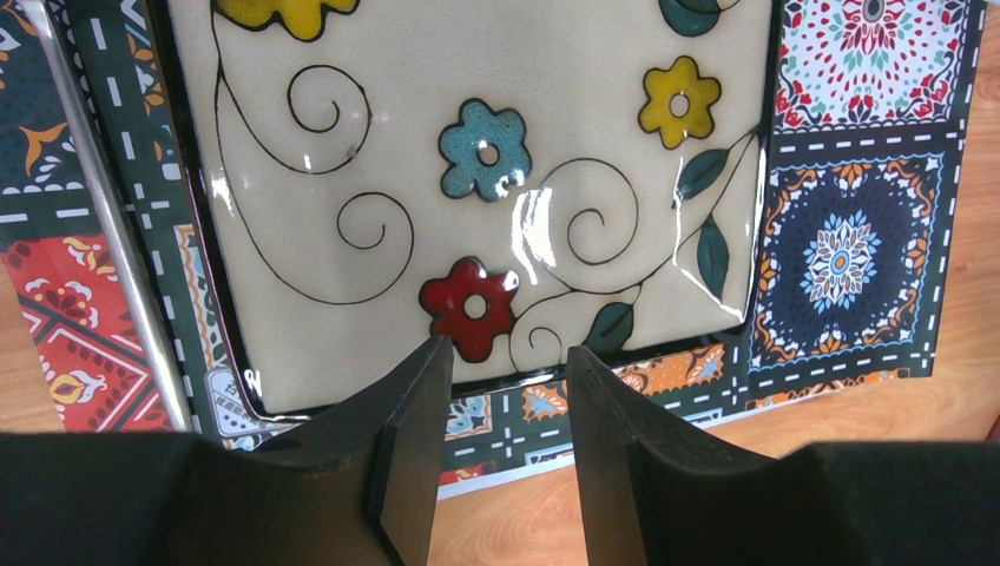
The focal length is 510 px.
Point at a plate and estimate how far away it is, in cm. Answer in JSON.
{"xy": [473, 164], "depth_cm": 18.4}
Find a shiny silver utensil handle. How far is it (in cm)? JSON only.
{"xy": [130, 265], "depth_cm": 16.6}
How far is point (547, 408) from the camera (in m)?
0.228
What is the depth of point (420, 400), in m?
0.098
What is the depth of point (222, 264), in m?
0.170
